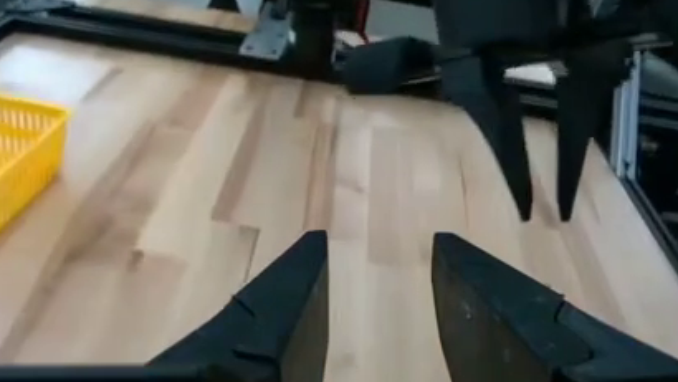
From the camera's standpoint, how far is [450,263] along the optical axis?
9.2 cm

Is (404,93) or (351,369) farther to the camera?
(404,93)

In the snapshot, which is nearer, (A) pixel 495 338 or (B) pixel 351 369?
(A) pixel 495 338

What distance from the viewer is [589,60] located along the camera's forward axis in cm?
23.6

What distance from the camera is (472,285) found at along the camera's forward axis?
8.3 centimetres

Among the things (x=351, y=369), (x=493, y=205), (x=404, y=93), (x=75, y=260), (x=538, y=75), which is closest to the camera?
(x=351, y=369)

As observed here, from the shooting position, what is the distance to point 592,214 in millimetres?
525

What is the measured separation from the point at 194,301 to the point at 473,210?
0.870ft

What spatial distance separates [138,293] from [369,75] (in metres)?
0.220

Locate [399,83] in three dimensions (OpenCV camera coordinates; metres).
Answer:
(0.031, -0.056, 0.278)

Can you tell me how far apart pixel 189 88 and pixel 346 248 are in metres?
0.289

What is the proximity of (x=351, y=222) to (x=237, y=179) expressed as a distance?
11.1 cm

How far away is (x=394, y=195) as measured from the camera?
500 mm

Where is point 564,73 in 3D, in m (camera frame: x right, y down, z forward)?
(0.104, -0.054, 0.245)

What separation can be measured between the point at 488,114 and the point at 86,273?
28.9cm

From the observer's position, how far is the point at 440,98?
662mm

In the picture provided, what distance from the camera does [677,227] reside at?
0.735 metres

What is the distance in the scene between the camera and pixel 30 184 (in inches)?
15.98

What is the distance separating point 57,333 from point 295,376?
0.325m

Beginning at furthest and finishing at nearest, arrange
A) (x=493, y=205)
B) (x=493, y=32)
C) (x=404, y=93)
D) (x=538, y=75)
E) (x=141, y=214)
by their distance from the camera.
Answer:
(x=538, y=75) > (x=404, y=93) > (x=493, y=205) > (x=141, y=214) > (x=493, y=32)

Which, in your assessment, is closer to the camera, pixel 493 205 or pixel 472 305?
pixel 472 305

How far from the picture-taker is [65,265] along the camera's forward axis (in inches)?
14.83

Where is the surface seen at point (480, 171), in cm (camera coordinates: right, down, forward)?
(14.6, -2.1, 55.6)
